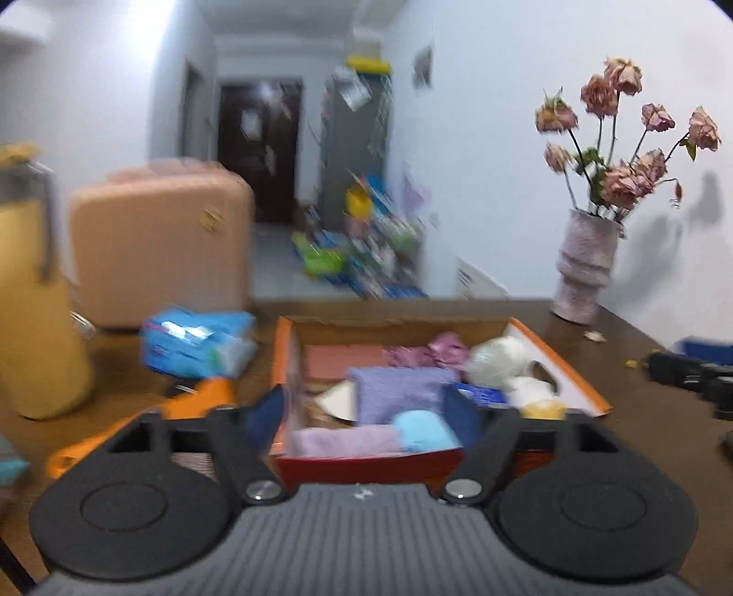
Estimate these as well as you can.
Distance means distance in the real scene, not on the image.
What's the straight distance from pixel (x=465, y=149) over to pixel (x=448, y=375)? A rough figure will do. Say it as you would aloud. one thousand four hundred ninety-two millimetres
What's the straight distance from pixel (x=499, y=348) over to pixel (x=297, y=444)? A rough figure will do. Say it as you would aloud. two hundred sixty-eight millimetres
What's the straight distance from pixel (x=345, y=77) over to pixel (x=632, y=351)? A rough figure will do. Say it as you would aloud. two thousand nine hundred forty-five millimetres
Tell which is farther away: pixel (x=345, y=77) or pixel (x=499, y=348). pixel (x=345, y=77)
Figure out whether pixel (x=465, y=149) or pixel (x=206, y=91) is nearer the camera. pixel (x=465, y=149)
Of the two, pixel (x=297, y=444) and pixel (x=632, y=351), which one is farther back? pixel (x=632, y=351)
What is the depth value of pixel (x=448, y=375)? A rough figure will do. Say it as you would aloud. three hundred ninety-four millimetres
